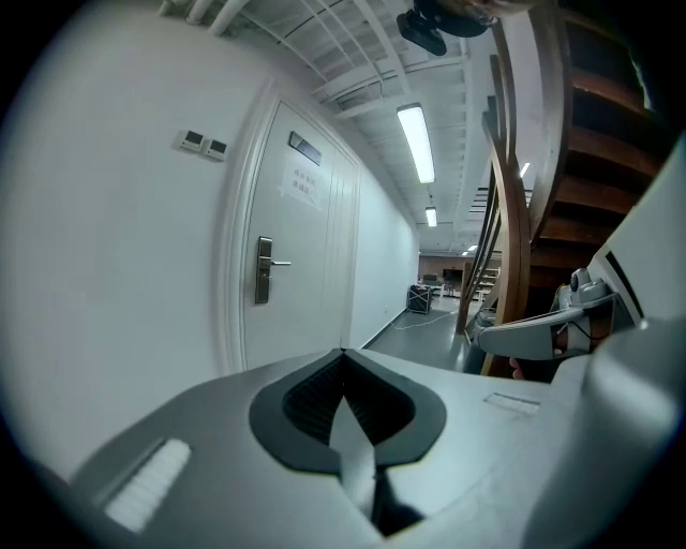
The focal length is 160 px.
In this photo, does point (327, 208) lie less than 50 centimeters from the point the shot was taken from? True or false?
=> False
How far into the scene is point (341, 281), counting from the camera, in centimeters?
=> Around 133.0 centimeters
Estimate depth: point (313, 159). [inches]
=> Around 36.7 inches
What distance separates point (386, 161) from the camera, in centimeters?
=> Around 194.5 centimeters
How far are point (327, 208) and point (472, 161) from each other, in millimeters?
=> Around 1824 millimeters
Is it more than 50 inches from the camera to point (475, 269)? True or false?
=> True
